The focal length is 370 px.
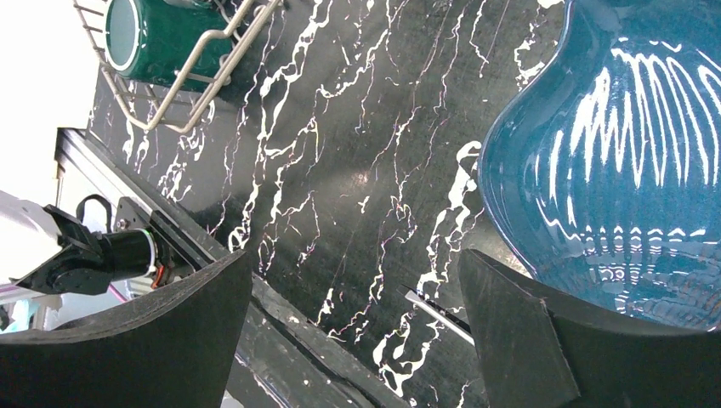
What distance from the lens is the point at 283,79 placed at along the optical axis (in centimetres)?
35.3

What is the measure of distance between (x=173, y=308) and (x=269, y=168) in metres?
0.295

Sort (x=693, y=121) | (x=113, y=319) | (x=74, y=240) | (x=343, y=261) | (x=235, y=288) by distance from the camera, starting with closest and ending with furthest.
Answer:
(x=113, y=319), (x=235, y=288), (x=693, y=121), (x=343, y=261), (x=74, y=240)

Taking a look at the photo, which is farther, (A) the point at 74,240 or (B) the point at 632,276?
(A) the point at 74,240

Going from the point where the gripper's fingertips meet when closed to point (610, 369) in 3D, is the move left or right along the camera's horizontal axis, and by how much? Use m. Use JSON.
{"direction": "right", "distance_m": 0.049}

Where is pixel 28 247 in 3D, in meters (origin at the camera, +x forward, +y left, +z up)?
(0.350, 0.320, -0.038)

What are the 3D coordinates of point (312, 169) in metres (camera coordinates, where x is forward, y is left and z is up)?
(0.342, 0.045, 0.035)

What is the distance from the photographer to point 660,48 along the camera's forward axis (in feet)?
0.611

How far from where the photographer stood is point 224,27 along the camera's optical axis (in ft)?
1.214

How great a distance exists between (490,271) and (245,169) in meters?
0.326

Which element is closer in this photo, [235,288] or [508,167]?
[235,288]

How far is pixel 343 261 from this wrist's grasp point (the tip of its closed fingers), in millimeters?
184

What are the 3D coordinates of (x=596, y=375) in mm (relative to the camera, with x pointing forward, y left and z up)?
(64, -41, -29)

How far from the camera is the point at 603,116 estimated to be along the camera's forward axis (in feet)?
0.680

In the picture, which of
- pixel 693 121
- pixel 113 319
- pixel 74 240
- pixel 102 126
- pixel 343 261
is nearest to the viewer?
pixel 113 319

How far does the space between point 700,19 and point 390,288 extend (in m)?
0.246

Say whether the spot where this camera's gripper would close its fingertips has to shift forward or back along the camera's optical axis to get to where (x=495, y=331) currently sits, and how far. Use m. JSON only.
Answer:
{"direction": "back", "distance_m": 0.039}

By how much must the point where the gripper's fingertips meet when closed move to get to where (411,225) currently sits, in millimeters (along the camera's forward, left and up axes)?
(143, -47, 3)

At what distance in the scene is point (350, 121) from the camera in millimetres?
315

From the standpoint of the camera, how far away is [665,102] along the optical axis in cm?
19.1

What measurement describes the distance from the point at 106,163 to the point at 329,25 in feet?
1.455

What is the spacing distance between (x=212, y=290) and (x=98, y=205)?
59.3 centimetres

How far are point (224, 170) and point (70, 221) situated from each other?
0.595 ft

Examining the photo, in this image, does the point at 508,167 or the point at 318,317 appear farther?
the point at 318,317

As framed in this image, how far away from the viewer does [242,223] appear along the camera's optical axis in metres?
0.399

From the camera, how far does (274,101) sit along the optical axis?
1.185 feet

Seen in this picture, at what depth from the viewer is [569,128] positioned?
8.48 inches
